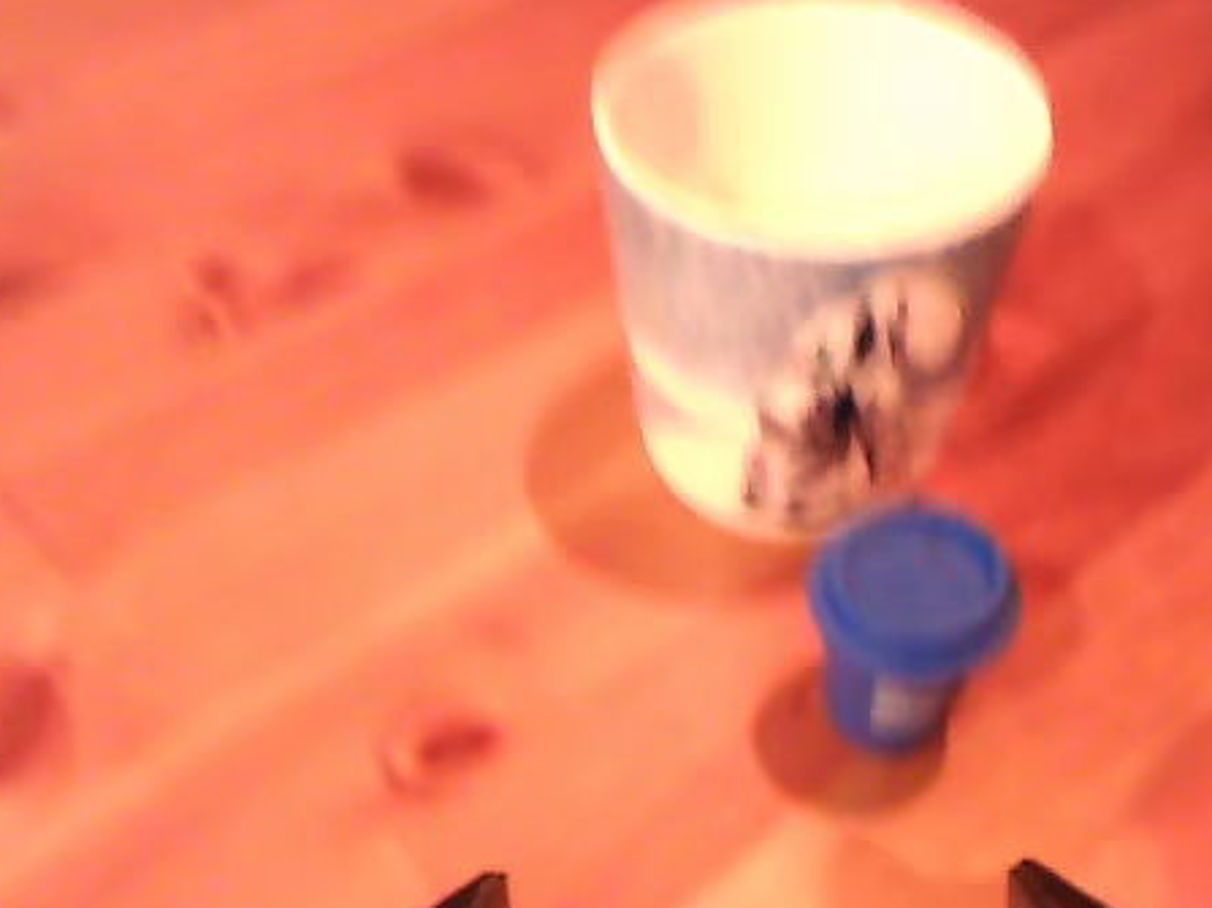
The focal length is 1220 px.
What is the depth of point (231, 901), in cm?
21.6
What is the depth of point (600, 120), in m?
0.222
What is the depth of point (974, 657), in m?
0.204
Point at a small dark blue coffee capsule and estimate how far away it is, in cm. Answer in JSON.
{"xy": [906, 624], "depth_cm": 20.4}
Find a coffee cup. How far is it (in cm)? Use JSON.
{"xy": [814, 250], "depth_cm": 20.1}
